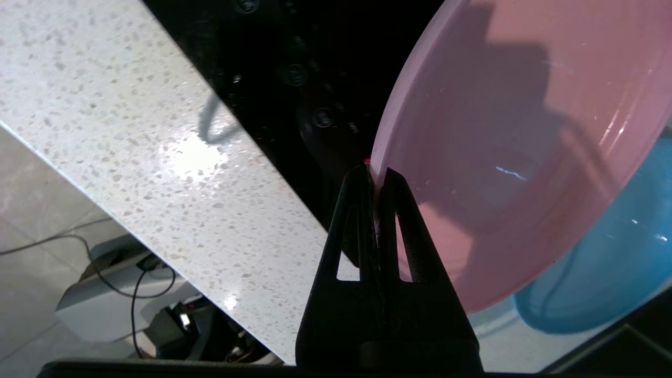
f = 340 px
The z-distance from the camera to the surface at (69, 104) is 18.4 cm.
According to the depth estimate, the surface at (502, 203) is 19.3 cm from the camera.
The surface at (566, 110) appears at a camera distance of 17.5 cm.
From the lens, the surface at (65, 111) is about 18.5 cm away.
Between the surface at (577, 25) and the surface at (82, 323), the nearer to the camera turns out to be the surface at (577, 25).
